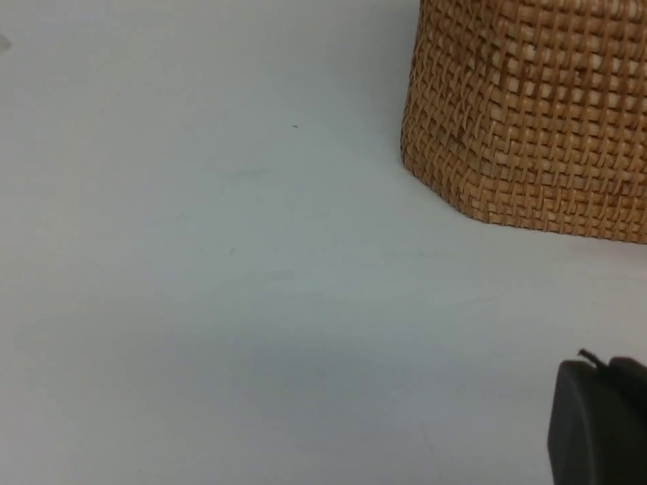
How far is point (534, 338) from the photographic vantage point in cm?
24.7

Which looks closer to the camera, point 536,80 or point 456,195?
point 536,80

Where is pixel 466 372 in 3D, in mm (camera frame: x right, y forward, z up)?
(56, 234, -51)

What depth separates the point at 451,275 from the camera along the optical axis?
0.271m

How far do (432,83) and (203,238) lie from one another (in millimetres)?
129

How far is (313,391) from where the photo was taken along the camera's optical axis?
0.226 meters

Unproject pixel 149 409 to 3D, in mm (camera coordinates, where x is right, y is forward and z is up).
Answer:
(-61, 219, -59)

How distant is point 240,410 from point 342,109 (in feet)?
0.666

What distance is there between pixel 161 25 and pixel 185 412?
0.974 feet

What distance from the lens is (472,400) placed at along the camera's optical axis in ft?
0.739

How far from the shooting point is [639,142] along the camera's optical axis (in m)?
0.257

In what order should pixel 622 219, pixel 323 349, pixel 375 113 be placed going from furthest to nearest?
1. pixel 375 113
2. pixel 622 219
3. pixel 323 349

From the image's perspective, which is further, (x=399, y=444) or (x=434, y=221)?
(x=434, y=221)

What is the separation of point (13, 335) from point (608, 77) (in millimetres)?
253

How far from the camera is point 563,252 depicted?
28.4 centimetres

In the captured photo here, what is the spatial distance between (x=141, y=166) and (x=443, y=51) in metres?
0.159

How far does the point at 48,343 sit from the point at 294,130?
0.172m

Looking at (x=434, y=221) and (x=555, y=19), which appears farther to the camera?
(x=434, y=221)

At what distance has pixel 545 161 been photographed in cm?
26.6

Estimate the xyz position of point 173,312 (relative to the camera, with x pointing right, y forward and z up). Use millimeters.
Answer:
(-60, 250, -28)

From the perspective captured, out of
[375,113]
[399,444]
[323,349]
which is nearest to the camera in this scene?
[399,444]

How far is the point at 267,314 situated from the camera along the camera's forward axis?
0.821ft

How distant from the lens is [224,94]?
36.7cm
